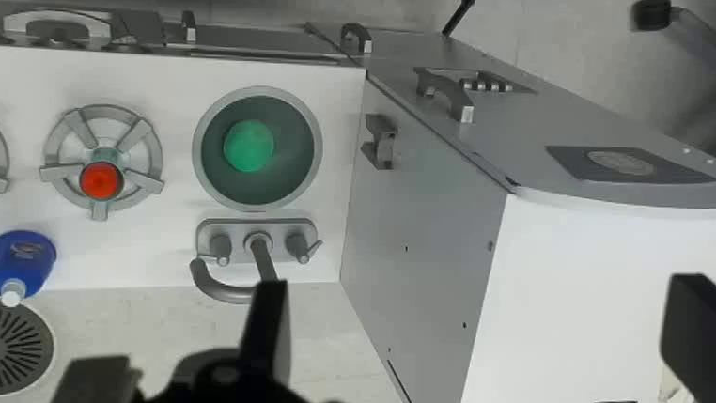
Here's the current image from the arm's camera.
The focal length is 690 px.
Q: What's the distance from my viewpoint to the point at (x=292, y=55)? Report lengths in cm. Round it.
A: 89 cm
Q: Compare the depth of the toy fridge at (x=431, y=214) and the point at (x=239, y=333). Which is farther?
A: the point at (x=239, y=333)
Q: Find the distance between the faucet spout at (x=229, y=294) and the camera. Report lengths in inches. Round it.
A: 30 in
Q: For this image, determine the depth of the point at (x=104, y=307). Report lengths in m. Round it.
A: 1.47 m
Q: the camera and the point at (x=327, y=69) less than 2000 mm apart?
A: yes
